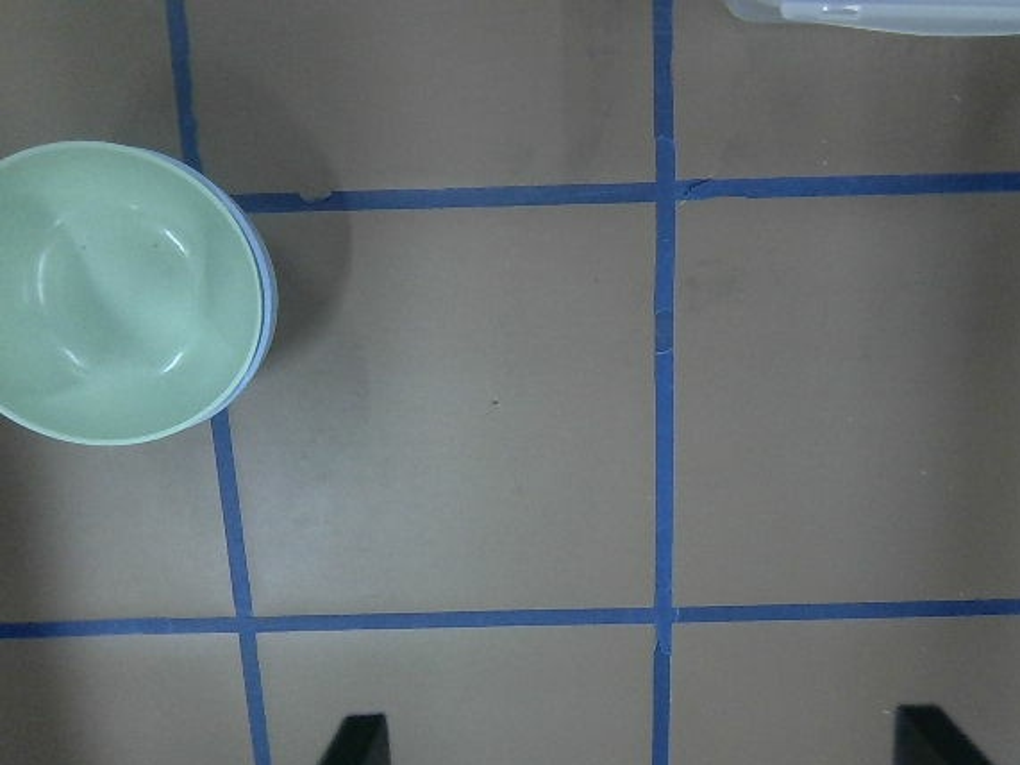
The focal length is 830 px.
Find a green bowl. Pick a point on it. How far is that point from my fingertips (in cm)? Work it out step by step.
Where the fingertips would meet: at (636, 728), depth ≈ 16.0 cm
Green bowl: at (113, 288), depth ≈ 42.5 cm
Ahead = object depth − fingertip depth = 42.5 − 16.0 = 26.5 cm
Right of the fingertips ≈ -24.8 cm
Down from the fingertips ≈ -13.0 cm
Straight-line distance = √(ahead² + right² + down²) = √(26.5² + (-24.8)² + (-13.0)²) = 38.6 cm
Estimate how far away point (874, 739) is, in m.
0.506
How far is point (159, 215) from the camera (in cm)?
41.7
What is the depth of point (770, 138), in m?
0.426
